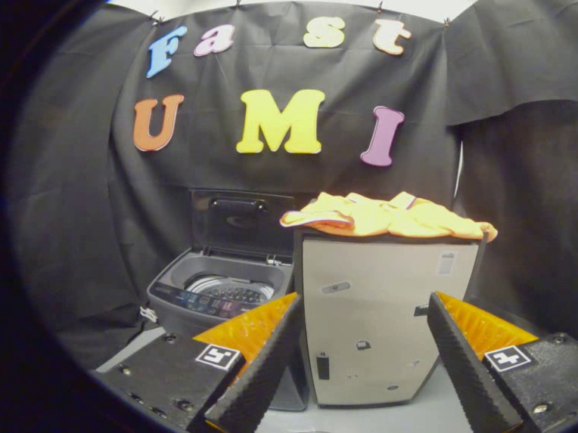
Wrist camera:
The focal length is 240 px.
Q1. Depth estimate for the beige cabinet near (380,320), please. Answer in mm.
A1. 478 mm

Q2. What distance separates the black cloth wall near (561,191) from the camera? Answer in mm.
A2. 311 mm

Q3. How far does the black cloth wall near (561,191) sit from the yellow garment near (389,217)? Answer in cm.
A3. 49.4 cm

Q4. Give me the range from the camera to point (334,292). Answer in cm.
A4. 46.9 cm

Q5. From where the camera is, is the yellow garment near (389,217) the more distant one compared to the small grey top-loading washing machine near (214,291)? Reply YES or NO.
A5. NO

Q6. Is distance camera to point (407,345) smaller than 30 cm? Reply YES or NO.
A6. NO

